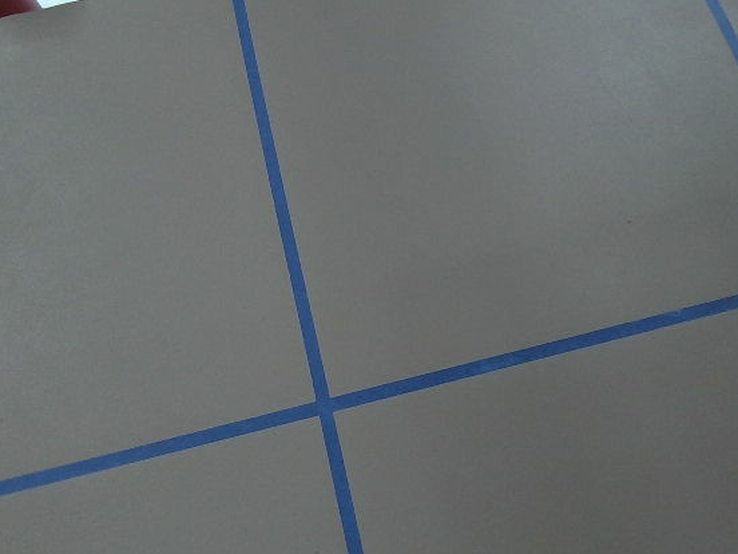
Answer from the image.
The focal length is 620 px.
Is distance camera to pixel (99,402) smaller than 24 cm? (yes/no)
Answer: No
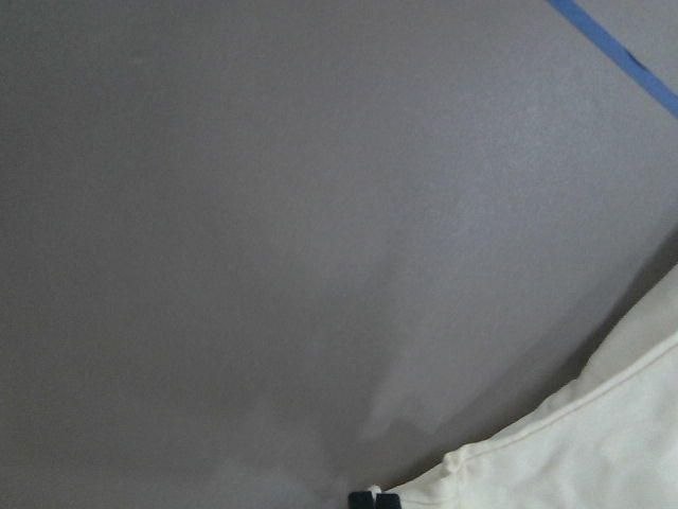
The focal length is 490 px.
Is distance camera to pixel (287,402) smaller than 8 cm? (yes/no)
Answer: No
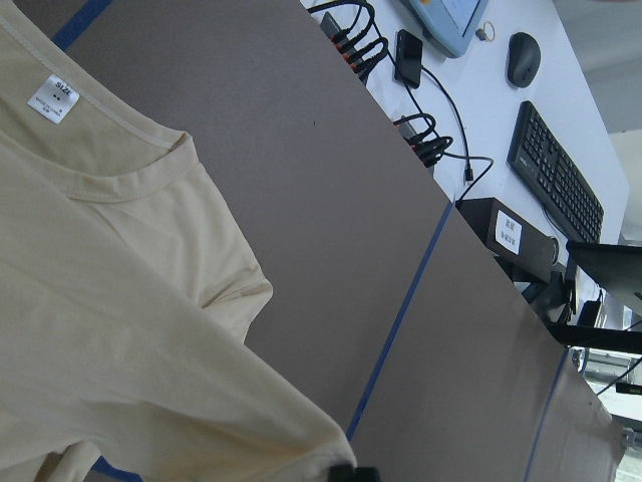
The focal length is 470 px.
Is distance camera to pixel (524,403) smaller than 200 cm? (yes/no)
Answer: Yes
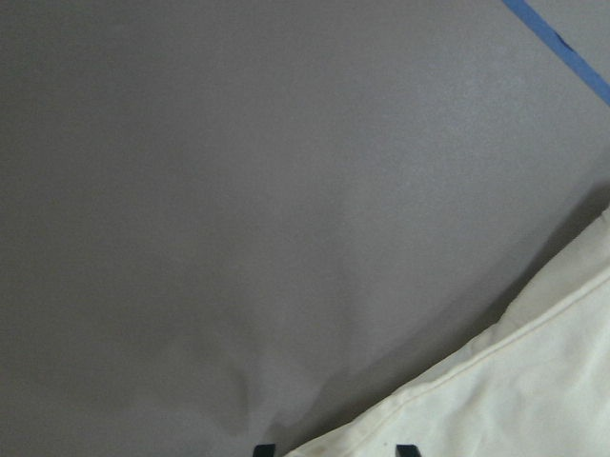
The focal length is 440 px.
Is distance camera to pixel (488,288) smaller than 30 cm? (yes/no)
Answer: Yes
